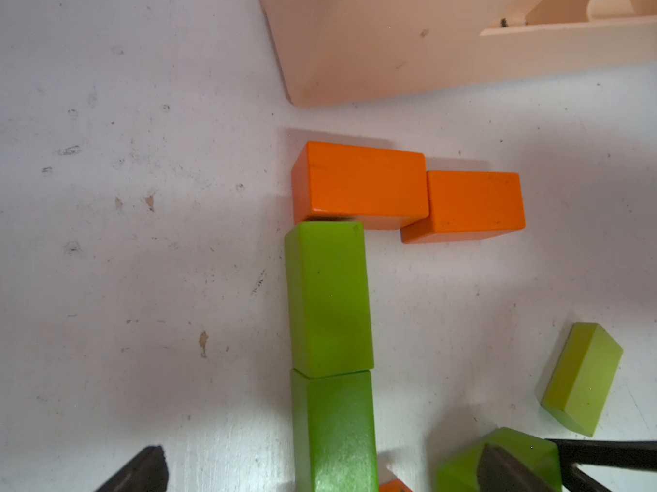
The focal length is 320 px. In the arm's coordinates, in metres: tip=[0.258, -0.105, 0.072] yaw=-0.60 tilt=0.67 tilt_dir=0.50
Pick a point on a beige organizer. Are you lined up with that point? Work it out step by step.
Beige organizer: pixel (361, 48)
Going straight down, the gripper lands at: (276, 414)
Offset right in the picture ≈ 0.022 m
Offset up in the picture ≈ 0.141 m
Picture right, in the arm's axes = (cos(yaw), sin(yaw)) = (cos(-0.60), sin(-0.60)) = (0.825, -0.565)
Picture up, in the arm's axes = (-sin(yaw), cos(yaw)) = (0.565, 0.825)
Move = offset right · picture right + offset up · picture up = 0.022 · (0.825, -0.565) + 0.141 · (0.565, 0.825) = (0.098, 0.104) m
Goal = tip + move = (0.258, -0.105) + (0.098, 0.104) = (0.356, -0.001) m
Distance to move = √(0.098² + 0.104²) = 0.143 m
Lined up (within 0.02 m)? 0.143 ≥ 0.02, so no
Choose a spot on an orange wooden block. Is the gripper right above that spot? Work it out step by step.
Orange wooden block: pixel (477, 201)
Going straight down, the gripper lands at: (276, 414)
Offset right in the picture ≈ 0.091 m
Offset up in the picture ≈ 0.095 m
Picture right, in the arm's axes = (cos(yaw), sin(yaw)) = (cos(-0.60), sin(-0.60)) = (0.825, -0.565)
Picture up, in the arm's axes = (-sin(yaw), cos(yaw)) = (0.565, 0.825)
Move = offset right · picture right + offset up · picture up = 0.091 · (0.825, -0.565) + 0.095 · (0.565, 0.825) = (0.129, 0.027) m
Goal = tip + move = (0.258, -0.105) + (0.129, 0.027) = (0.387, -0.078) m
Distance to move = √(0.129² + 0.027²) = 0.132 m
Lined up (within 0.02 m)? 0.132 ≥ 0.02, so no
